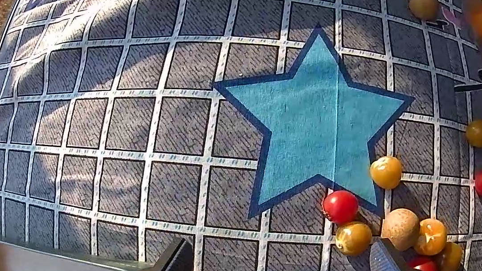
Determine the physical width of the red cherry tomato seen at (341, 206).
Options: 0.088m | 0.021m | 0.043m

0.021m

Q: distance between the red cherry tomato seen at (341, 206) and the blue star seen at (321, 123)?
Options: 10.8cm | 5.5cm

5.5cm

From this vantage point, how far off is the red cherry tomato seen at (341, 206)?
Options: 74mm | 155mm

155mm

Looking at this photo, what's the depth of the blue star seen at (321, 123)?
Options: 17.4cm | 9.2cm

17.4cm

